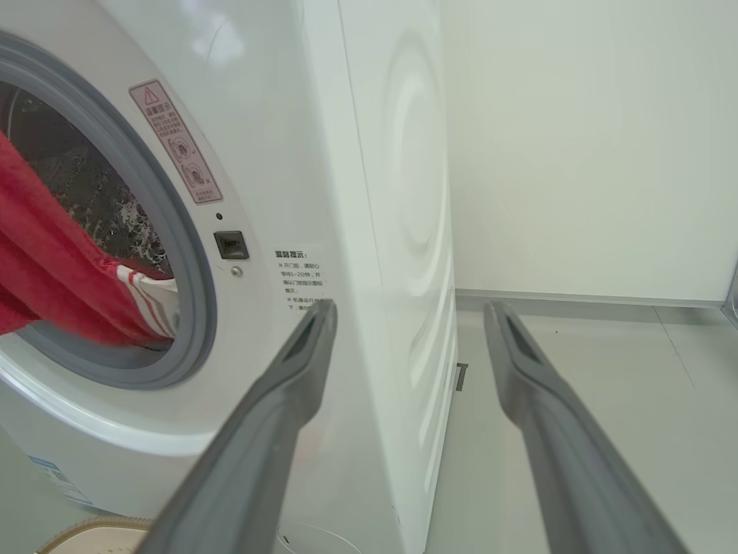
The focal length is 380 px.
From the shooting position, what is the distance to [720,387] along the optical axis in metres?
0.64

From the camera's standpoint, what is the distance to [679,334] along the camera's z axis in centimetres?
79.4

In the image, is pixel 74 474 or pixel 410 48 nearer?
pixel 410 48

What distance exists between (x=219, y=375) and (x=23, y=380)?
0.30m

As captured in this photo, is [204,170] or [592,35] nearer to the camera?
[204,170]

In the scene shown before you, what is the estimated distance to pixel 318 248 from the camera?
0.797 ft

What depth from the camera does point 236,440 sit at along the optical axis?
2.64 inches

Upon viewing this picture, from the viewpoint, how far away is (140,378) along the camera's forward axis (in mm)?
400

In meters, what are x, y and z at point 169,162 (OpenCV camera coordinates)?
(-0.137, -0.078, 0.272)

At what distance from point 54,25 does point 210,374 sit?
283 millimetres

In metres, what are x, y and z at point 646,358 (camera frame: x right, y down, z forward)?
(0.590, 0.173, 0.748)

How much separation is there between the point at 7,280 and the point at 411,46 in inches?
16.45

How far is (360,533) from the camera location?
39.8 cm

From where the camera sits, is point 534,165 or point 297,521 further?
point 534,165

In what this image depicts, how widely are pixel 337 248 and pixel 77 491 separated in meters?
0.66

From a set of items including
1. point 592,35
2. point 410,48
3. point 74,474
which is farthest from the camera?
point 592,35

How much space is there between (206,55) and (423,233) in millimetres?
291

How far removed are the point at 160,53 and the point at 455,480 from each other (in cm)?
63.2

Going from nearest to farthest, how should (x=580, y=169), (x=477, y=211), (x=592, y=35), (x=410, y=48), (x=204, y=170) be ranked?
(x=204, y=170) < (x=410, y=48) < (x=592, y=35) < (x=580, y=169) < (x=477, y=211)

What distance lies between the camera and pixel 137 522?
1.470ft

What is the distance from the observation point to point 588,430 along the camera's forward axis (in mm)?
65

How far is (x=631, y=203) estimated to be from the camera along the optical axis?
0.74 metres

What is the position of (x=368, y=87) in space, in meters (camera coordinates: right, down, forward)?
(0.000, -0.132, 0.273)
